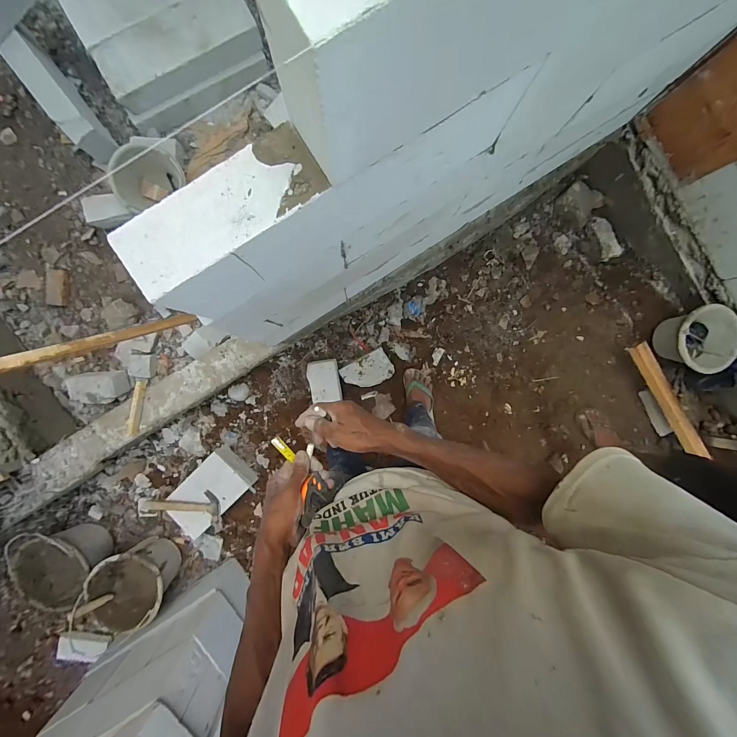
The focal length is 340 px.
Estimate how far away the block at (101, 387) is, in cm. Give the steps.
Edge pixels: (66, 391), (131, 385)
True span ≈ 29.1 cm
Apparent span = √((131 - 66)² + (391 - 385)²) = 65 px
Depth = focal length · true span / apparent span = 340 · 29.1 / 65 = 152.2 cm
